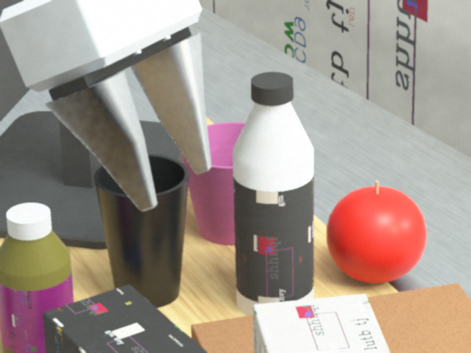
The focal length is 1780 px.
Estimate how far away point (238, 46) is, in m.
1.773
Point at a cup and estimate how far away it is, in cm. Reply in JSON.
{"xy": [147, 233], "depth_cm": 128.8}
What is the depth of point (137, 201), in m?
0.866
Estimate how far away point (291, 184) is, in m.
1.257
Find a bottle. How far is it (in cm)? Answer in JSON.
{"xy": [273, 199], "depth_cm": 126.0}
